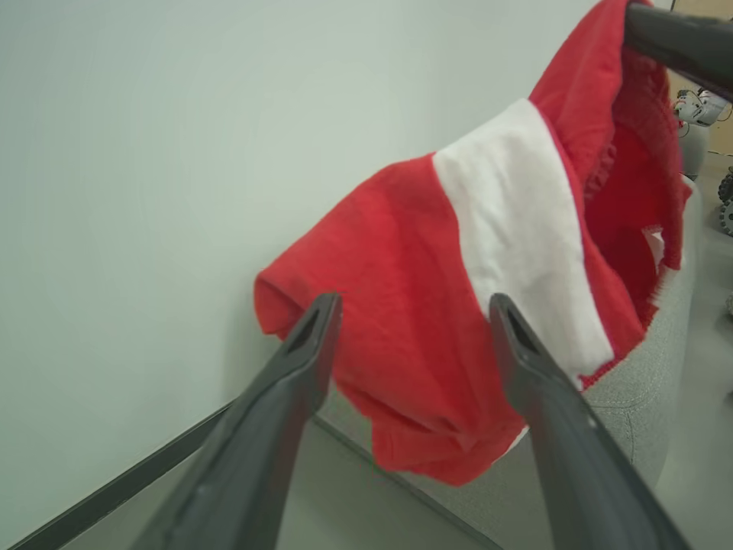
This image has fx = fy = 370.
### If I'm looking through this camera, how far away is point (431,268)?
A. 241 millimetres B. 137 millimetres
B. 137 millimetres

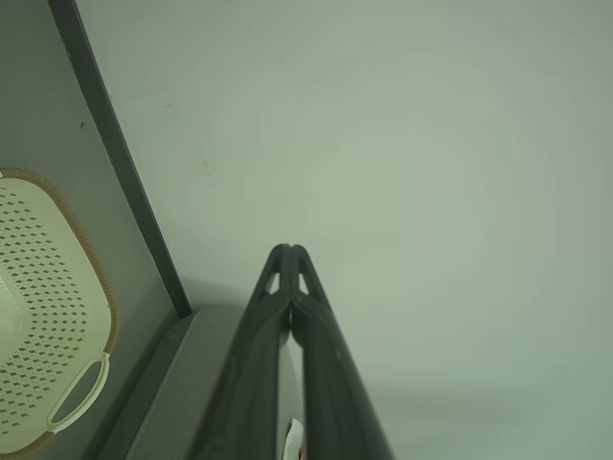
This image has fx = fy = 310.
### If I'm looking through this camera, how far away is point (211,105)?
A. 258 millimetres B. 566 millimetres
B. 566 millimetres

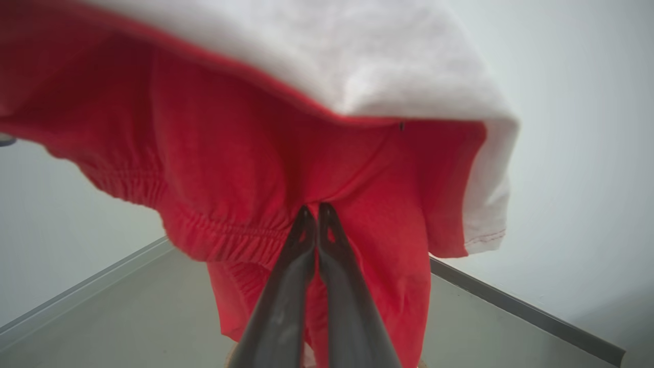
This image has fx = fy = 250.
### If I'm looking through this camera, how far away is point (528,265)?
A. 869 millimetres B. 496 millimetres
B. 496 millimetres

